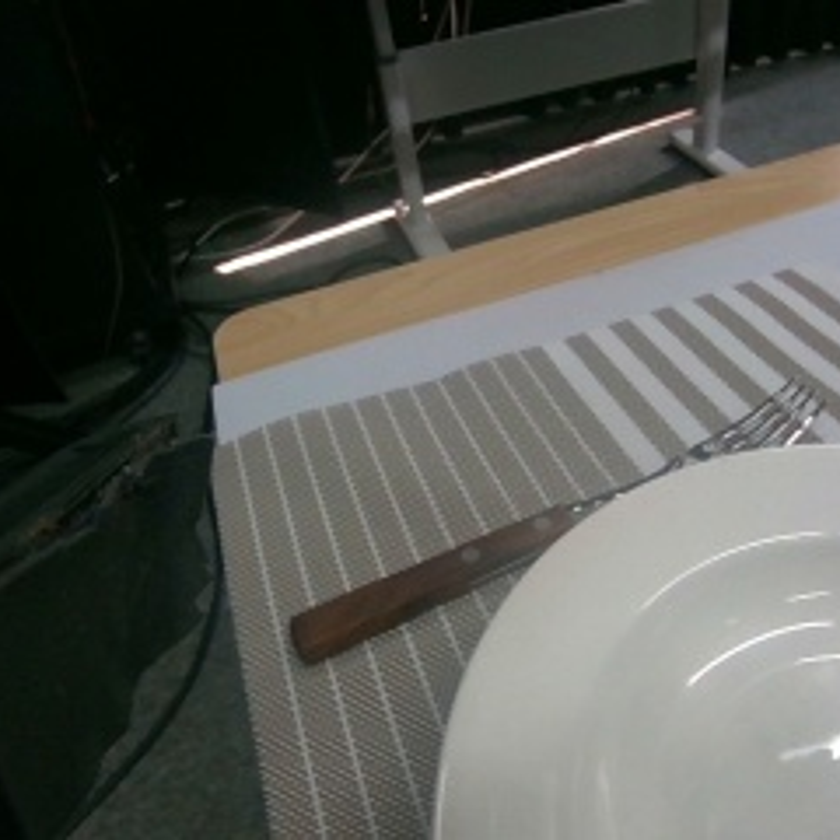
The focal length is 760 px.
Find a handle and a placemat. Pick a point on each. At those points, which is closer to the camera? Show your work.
Handle: pixel (400, 596), depth ≈ 24.0 cm
Placemat: pixel (390, 474), depth ≈ 29.0 cm
Depths: 24.0 < 29.0
Closer to the camera: handle
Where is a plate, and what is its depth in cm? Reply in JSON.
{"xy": [729, 684], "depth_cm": 20.5}
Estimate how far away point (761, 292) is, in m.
0.36
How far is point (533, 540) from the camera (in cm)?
25.4
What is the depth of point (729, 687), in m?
0.20
